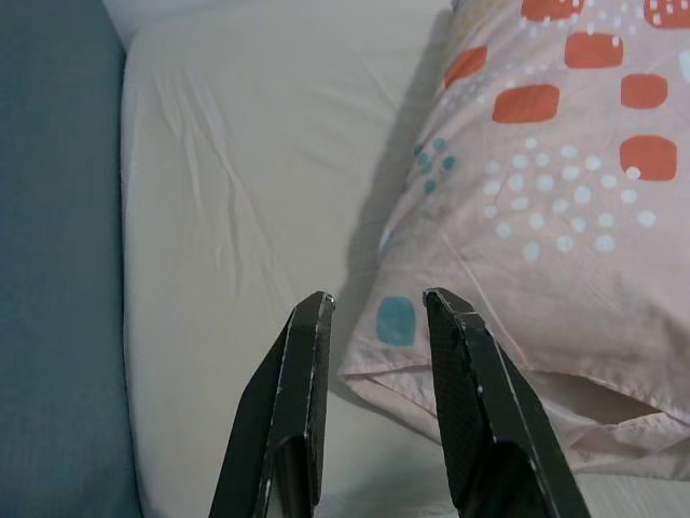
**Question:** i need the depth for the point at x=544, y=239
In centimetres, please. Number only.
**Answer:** 35.2

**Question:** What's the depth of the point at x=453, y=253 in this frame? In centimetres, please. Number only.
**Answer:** 36.5

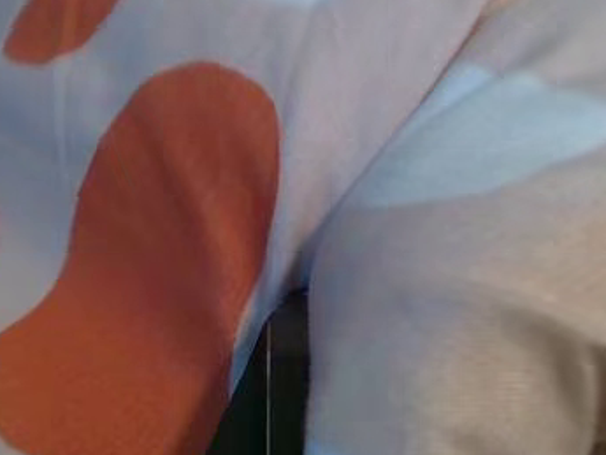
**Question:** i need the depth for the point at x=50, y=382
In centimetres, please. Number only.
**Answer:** 9.9

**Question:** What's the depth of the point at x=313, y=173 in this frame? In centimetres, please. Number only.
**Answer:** 10.3

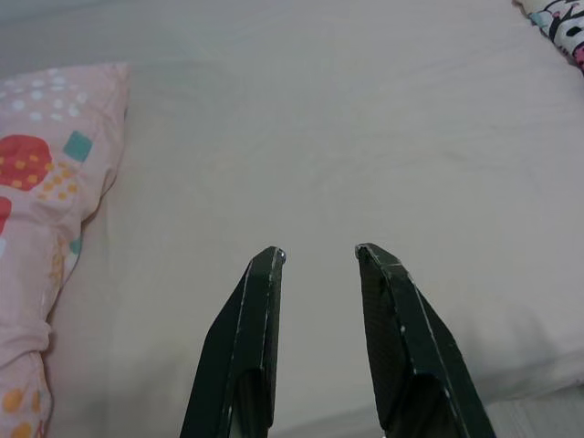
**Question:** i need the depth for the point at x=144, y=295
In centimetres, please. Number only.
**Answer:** 40.8

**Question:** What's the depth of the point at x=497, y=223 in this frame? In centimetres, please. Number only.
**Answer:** 43.7

